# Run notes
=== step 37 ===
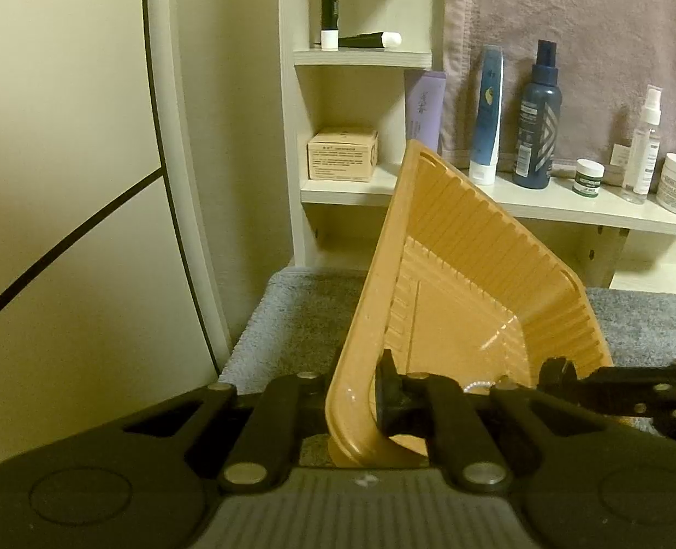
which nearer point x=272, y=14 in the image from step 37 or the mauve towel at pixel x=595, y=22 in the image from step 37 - The mauve towel at pixel x=595, y=22 in the image from step 37.
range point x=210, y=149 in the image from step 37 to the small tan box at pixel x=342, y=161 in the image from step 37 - 19.9 cm.
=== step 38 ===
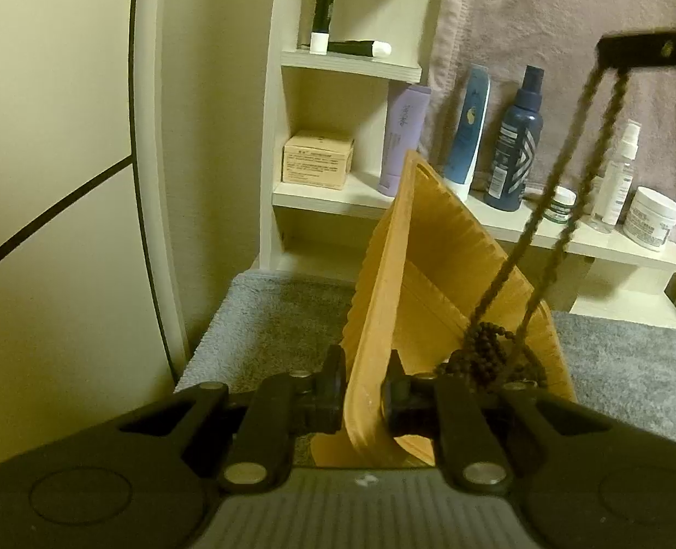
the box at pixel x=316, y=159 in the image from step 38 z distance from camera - 37.9 cm.
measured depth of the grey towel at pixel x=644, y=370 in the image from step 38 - 34.1 cm.
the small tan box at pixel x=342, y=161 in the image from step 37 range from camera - 38.7 cm.
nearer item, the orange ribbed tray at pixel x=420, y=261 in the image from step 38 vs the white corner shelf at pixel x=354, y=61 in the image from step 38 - The white corner shelf.
